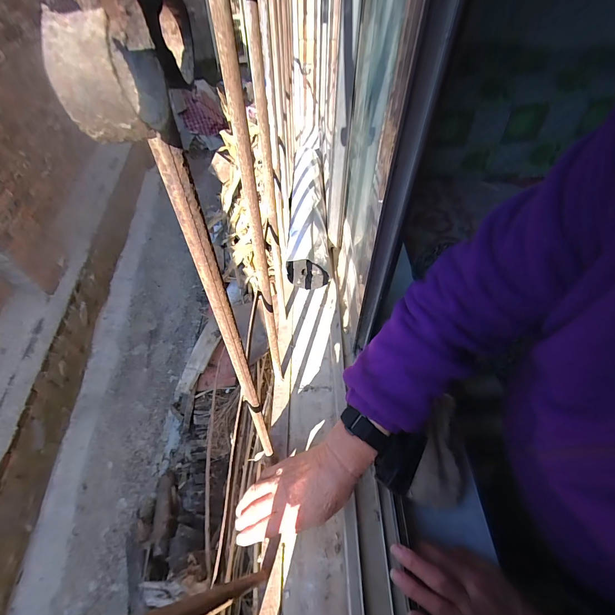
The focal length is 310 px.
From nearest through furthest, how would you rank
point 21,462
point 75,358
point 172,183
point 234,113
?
point 172,183 → point 234,113 → point 21,462 → point 75,358

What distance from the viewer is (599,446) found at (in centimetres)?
20.0

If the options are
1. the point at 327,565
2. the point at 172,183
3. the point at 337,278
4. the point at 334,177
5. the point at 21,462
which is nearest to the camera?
the point at 172,183

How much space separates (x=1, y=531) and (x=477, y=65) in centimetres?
284.5

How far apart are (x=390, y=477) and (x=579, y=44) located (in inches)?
68.59

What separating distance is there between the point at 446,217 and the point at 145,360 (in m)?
2.20

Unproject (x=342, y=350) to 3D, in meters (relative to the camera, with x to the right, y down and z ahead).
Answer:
(0.062, 0.075, 0.546)

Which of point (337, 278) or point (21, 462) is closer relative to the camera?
point (337, 278)

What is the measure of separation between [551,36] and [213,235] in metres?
1.96

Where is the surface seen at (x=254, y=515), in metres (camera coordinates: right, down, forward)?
(-0.063, 0.245, 0.368)

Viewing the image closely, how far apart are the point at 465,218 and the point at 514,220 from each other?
4.262 feet

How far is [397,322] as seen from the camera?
34.3 cm

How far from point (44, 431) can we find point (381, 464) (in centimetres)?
221.1

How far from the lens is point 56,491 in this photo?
5.869ft

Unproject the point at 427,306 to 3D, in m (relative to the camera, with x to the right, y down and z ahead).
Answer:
(0.125, -0.001, 0.326)

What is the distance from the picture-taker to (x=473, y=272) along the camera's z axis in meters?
0.29

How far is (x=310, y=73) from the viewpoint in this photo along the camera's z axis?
1069mm

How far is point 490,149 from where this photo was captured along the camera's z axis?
145.2cm

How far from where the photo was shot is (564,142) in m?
1.45

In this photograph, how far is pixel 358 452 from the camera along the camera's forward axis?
1.116 feet

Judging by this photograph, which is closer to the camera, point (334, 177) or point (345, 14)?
point (345, 14)

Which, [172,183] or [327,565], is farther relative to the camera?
[327,565]

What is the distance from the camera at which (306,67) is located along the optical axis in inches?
41.38
